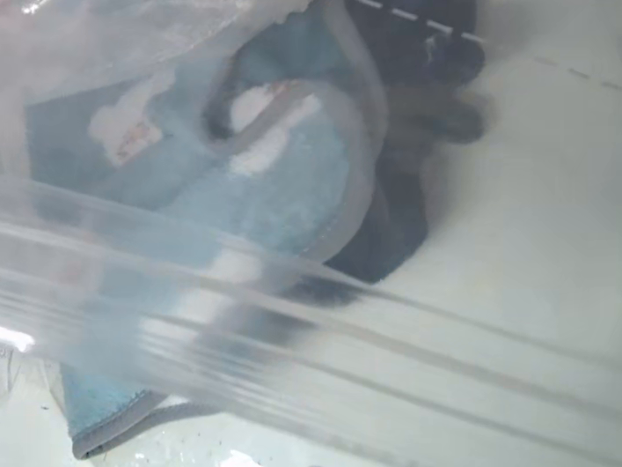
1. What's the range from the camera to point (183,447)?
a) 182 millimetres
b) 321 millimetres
b
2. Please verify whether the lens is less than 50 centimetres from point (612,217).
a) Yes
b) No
a
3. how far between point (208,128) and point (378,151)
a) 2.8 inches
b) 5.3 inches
a
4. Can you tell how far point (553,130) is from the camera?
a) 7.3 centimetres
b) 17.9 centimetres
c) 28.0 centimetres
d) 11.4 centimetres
c
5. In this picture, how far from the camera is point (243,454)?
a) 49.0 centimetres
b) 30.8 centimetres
b
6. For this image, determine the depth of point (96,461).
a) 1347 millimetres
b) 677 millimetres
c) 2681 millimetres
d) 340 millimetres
d
